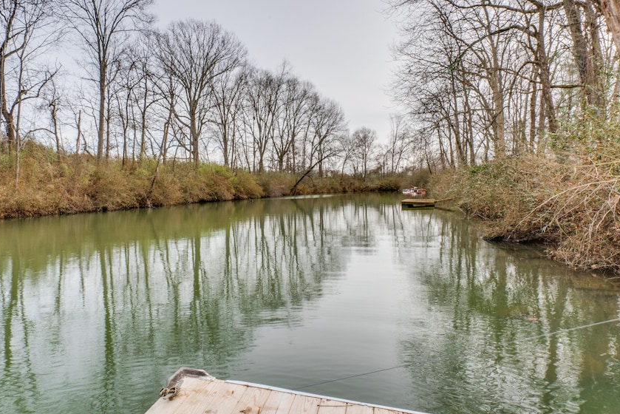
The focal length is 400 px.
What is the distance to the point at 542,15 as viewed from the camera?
389 inches

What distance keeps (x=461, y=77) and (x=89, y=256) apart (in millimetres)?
16854

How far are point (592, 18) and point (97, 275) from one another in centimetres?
1128

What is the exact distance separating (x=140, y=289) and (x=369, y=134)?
2135 inches

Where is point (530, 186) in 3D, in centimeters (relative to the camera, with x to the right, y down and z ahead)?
(457, -45, 852)

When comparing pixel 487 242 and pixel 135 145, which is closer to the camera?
pixel 487 242

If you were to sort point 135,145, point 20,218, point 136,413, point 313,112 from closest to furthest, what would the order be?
point 136,413 → point 20,218 → point 135,145 → point 313,112

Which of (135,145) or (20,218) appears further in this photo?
(135,145)

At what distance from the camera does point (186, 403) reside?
2.39 meters

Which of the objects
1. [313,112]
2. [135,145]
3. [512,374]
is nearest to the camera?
[512,374]

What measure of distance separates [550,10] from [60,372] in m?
12.5

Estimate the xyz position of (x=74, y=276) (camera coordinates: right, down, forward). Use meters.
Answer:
(-4.19, 1.22, 6.89)

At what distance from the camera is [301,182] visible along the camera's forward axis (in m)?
42.8

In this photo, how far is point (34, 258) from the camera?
8275 mm

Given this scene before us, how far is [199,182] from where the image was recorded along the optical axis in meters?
27.9

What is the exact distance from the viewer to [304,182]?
4378 cm

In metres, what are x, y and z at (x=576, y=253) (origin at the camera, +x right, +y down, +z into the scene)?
(4.63, 0.80, 7.24)

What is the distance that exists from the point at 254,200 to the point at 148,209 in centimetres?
1226

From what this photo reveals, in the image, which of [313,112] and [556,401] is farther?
[313,112]

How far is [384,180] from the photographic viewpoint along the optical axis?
52400 mm

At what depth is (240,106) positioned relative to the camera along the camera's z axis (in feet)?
119

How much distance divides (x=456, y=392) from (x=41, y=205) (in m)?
18.6

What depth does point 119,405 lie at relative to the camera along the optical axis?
3.02 m
